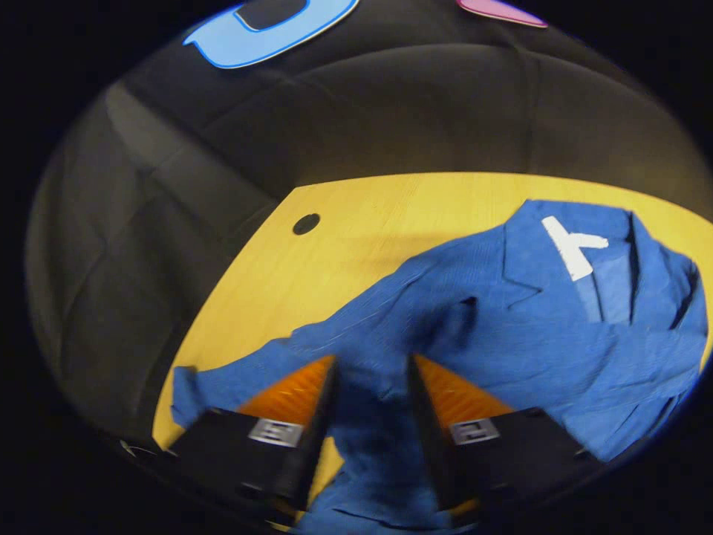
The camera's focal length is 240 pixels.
the table at (342,238) range from camera (millimeters): 340
the sleeve at (237,383) range from camera (millimeters): 222
the white tag at (573,250) range from camera (millimeters): 176
pixel (248,406) range from camera (millimeters): 83
pixel (246,277) range from camera (millimeters): 376
pixel (345,125) range from camera (millimeters): 331
pixel (365,167) range from camera (millimeters): 417
